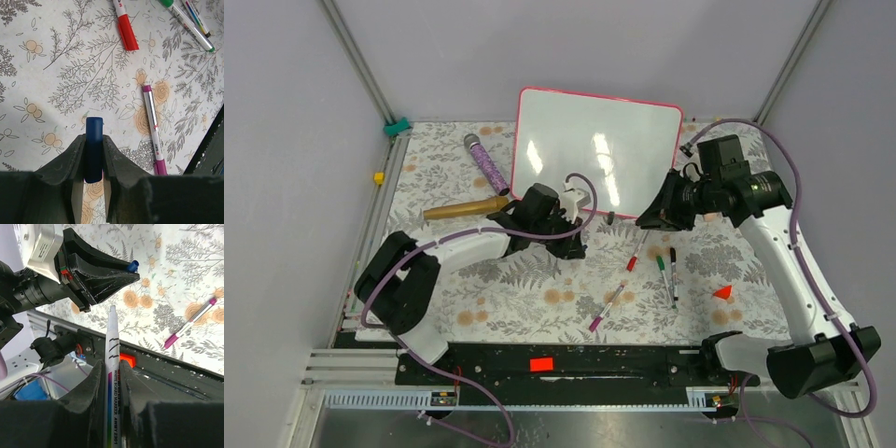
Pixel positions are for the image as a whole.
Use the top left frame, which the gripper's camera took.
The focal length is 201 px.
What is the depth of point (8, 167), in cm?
19.3
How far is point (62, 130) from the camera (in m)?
0.214
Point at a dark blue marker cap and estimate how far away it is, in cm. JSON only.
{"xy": [94, 144], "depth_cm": 12.5}
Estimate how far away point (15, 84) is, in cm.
19.0
